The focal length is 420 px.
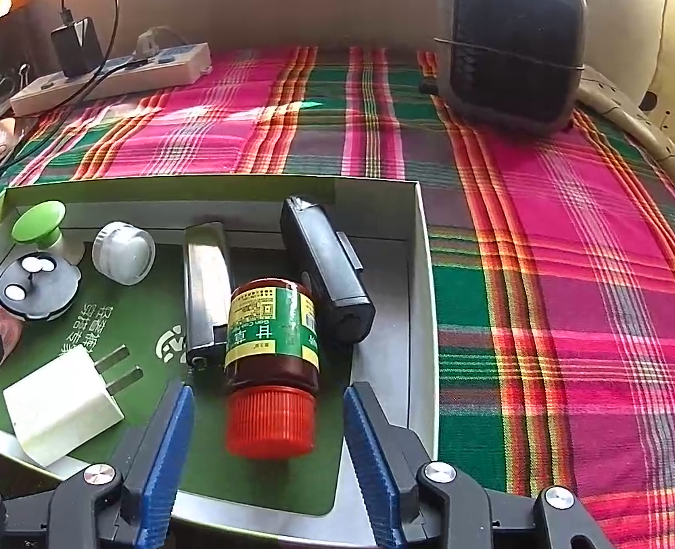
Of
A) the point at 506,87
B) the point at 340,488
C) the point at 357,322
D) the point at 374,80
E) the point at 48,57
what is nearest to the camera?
the point at 340,488

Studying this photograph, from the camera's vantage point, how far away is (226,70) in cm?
40.1

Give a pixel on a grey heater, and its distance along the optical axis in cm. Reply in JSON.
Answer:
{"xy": [511, 45], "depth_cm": 25.7}

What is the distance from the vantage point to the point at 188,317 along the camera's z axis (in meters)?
0.161

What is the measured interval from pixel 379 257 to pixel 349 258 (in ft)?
0.123

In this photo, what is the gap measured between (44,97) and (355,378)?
1.549 ft

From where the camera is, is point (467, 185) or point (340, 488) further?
point (467, 185)

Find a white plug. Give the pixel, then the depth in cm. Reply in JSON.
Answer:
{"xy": [62, 403], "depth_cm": 11.8}

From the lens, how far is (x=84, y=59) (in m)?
0.366

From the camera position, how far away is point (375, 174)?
25.1cm

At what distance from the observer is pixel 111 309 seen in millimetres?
173

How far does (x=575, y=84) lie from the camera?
10.26 inches

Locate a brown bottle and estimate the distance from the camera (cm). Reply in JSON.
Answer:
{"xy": [273, 338], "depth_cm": 12.8}

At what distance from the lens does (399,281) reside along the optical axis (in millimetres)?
187

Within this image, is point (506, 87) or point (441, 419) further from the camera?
point (506, 87)

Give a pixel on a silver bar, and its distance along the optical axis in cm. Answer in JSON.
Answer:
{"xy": [206, 289], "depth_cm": 16.8}

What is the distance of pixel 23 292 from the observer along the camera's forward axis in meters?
0.154

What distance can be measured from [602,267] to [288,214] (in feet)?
0.576

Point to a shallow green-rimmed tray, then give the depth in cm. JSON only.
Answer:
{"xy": [427, 309], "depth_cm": 14.3}

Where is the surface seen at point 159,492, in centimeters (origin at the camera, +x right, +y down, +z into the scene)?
(-3.5, 4.5, 7.2)

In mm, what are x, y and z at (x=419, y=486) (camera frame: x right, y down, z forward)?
(18, 43, 77)

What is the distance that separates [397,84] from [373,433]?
0.345 m
